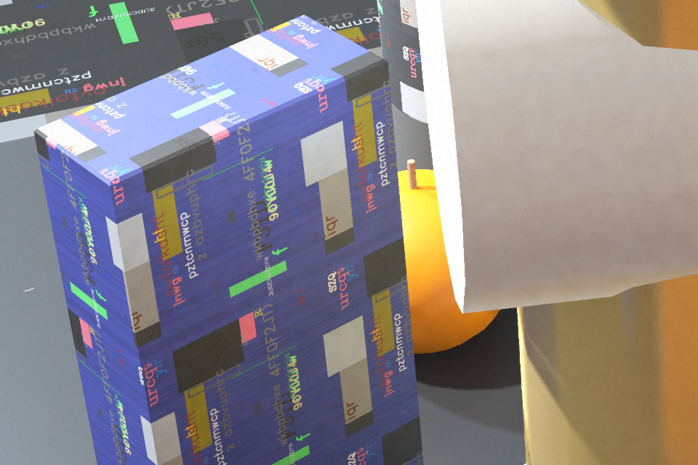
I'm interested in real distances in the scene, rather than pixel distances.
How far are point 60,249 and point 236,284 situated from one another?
47mm

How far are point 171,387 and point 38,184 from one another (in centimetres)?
30.3

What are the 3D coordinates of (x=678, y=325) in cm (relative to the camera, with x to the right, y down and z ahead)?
(7.5, 2.1, 51.5)

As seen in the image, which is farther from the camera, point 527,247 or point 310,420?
point 310,420

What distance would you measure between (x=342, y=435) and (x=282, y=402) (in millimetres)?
28

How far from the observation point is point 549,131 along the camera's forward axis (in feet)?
1.552

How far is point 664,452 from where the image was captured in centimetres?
53.6

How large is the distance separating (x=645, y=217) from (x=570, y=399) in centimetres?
7.2

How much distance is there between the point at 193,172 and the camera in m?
0.561

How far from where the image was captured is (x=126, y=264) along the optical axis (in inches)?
22.01

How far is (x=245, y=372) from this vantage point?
600mm

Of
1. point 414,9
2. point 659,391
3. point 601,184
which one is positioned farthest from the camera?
point 414,9

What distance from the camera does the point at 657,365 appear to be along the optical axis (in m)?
0.522

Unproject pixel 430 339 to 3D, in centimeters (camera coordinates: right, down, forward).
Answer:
(2.7, 3.5, 73.6)

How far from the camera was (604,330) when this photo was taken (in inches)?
20.59

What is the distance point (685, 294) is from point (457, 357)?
0.821ft

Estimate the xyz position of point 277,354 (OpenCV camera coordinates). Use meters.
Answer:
(-0.019, 0.033, 0.604)

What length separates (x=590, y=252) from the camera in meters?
0.491

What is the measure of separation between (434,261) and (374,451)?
9.8cm

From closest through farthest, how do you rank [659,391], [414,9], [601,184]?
[601,184]
[659,391]
[414,9]

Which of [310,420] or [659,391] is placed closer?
[659,391]

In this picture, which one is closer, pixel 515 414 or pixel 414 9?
pixel 515 414

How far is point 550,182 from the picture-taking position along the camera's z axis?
1.564ft
